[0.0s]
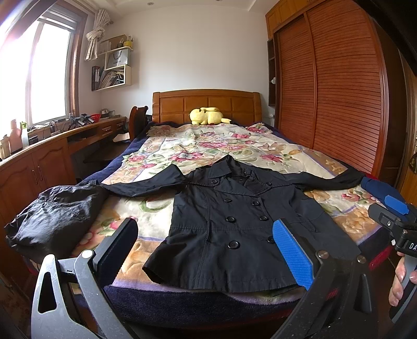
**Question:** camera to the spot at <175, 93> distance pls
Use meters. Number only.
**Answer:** 1.88

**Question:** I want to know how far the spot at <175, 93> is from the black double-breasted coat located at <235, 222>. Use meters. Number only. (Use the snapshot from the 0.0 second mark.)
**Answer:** 1.95

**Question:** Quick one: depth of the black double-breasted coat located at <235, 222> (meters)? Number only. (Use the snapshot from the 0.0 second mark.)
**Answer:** 0.40

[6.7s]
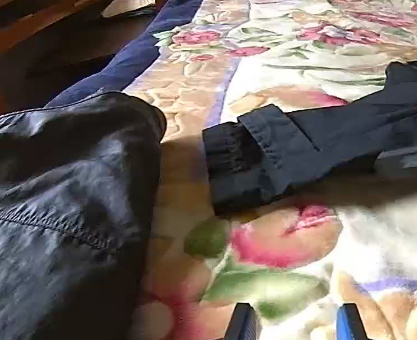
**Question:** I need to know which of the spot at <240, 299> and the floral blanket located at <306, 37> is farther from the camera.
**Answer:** floral blanket located at <306, 37>

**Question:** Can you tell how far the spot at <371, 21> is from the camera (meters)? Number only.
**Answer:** 0.85

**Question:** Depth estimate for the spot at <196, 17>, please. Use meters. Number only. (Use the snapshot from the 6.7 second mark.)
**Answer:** 0.93

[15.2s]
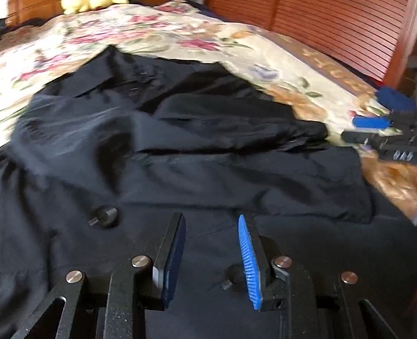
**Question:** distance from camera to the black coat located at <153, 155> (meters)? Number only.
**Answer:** 0.26

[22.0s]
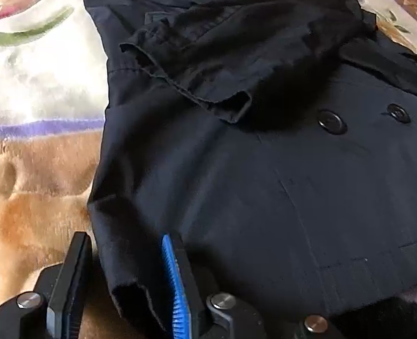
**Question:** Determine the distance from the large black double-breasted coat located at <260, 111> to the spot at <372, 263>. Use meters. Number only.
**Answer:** 0.11

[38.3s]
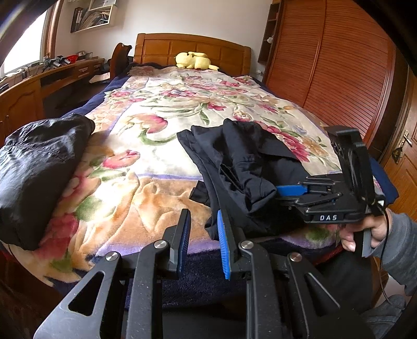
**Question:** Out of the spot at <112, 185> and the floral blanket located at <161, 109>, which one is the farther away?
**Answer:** floral blanket located at <161, 109>

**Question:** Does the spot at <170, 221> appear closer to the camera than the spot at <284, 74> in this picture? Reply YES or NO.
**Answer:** YES

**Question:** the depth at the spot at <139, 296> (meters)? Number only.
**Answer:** 0.04

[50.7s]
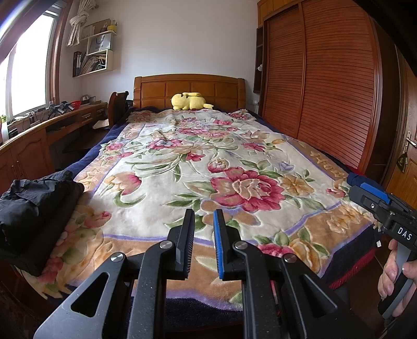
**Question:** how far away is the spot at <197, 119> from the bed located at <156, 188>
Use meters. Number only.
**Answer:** 1.12

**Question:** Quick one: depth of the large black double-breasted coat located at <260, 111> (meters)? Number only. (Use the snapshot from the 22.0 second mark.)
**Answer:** 0.20

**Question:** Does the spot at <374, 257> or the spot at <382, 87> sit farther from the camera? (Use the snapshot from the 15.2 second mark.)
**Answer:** spot at <382, 87>

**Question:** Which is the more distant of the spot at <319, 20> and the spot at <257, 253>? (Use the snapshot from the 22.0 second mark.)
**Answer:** spot at <319, 20>

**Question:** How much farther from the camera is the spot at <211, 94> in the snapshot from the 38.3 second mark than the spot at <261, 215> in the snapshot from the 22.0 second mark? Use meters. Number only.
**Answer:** 0.71

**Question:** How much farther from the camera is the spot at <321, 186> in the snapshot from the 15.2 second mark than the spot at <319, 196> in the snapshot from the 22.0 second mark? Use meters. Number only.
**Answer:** 0.05

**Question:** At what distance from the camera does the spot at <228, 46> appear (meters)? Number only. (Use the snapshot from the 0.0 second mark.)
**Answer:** 1.68

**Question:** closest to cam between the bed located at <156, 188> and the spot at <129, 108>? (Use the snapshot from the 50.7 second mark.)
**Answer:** bed located at <156, 188>

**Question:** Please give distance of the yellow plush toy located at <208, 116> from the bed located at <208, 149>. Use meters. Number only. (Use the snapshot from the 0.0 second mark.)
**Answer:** 0.80

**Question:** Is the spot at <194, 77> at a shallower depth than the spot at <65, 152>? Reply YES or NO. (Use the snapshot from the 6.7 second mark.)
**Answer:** NO

